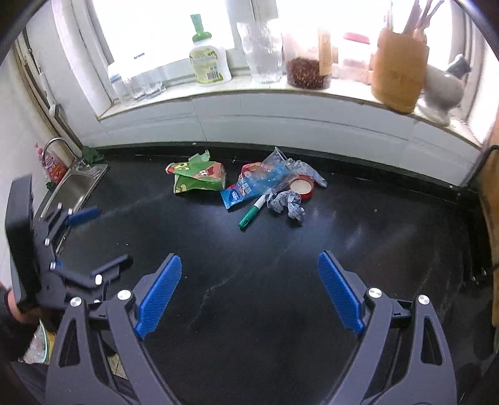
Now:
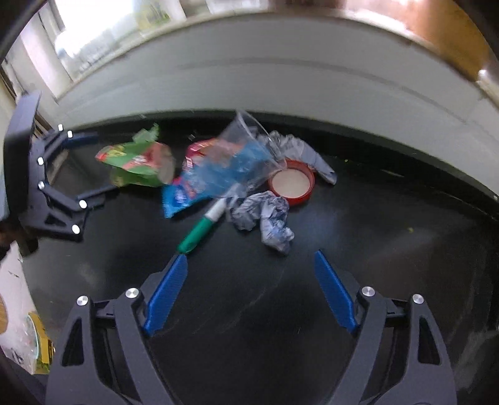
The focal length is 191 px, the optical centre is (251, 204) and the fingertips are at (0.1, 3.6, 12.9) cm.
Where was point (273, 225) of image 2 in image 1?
[294, 206]
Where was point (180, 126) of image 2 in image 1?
[224, 153]
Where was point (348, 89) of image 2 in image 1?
[330, 132]
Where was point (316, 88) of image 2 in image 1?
[313, 133]
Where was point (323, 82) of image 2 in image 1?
[316, 129]
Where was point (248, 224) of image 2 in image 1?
[279, 208]
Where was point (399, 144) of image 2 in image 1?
[364, 160]
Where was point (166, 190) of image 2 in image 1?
[223, 192]
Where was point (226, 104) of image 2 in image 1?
[259, 141]
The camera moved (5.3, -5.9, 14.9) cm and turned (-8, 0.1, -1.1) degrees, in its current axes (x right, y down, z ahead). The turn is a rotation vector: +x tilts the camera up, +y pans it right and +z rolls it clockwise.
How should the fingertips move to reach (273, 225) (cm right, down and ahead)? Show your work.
Match in image 1: (294, 206)
Lens distortion: small
Without the rotation = (294, 206) rotated by (8, -0.1, 1.1) degrees = (294, 180)
Shift in y = 180 - 225 = -45 px
Pixels from centre = 180 - 204 = -24 px
Depth = (focal length × move down - pixels from centre × move ahead) / shift = (191 × (-5.9) - (-24) × 14.9) / (-45) = (-1126.9 - (-357.6)) / (-45) = -769.3 / (-45) = 17.1 cm
Right of the camera = (x - centre x) × depth / focal length = (273 - 251) × 17.1 / 191 = 2.0 cm
Down from the camera = (y - centre y) × depth / focal length = (225 - 204) × 17.1 / 191 = 1.9 cm
Offset = (right, down, depth) - fingertips = (2.0, 1.9, 17.1) - (0.1, 3.6, 12.9) = (1.9, -1.7, 4.2) cm
Between the fingers? no
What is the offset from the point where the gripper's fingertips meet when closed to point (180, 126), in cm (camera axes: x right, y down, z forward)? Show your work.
Match in image 1: (224, 153)
Lens distortion: too large to triangulate
Estimated depth ≈ 27.0 cm
Right of the camera ≈ -11.3 cm
Down from the camera ≈ -12.4 cm
Offset = (right, down, depth) - fingertips = (-11.3, -12.4, 27.0) - (0.1, 3.6, 12.9) = (-11.4, -16.0, 14.1) cm
Between the fingers? no
